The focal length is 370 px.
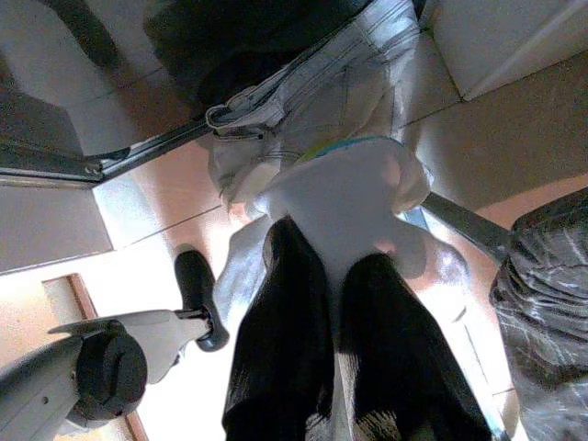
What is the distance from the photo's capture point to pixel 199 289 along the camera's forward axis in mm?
657

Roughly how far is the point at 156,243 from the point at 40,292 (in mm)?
204

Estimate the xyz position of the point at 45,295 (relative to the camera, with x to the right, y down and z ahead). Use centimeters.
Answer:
(-43.4, 13.8, 64.5)

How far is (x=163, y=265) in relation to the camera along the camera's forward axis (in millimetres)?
697

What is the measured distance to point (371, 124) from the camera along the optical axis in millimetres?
579

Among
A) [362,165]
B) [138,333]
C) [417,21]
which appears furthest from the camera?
[417,21]

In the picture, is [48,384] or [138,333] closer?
[48,384]

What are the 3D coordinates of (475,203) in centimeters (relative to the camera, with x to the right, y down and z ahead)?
(29.8, -2.1, 60.9)

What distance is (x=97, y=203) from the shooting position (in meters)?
0.716

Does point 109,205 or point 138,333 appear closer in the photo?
point 138,333

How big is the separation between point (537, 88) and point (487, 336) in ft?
1.354

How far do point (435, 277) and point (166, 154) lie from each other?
657 millimetres

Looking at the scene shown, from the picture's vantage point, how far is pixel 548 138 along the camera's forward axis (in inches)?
22.97

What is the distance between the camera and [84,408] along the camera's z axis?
31.7 centimetres

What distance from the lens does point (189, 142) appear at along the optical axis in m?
0.674

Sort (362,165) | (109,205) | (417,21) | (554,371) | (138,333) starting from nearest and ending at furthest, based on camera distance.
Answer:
(362,165)
(554,371)
(138,333)
(417,21)
(109,205)

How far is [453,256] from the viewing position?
0.111 meters

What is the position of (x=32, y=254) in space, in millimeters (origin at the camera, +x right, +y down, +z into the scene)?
(-386, 56, 547)

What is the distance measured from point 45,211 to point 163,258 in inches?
8.07

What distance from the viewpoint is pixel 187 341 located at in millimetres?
550

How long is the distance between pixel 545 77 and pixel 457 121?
143mm

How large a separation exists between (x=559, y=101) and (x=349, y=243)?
0.661 m

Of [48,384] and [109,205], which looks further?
[109,205]
